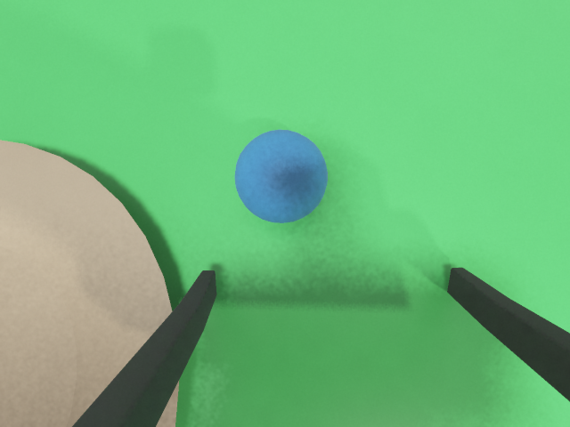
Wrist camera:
is the camera less than 0.2 meters away from the ball at (280, 176)
(yes/no)

yes

What's the depth to pixel (12, 92)? [meters]

0.167 meters

How far off is pixel (181, 219) from whoever took this picture? [meters]

0.146 meters

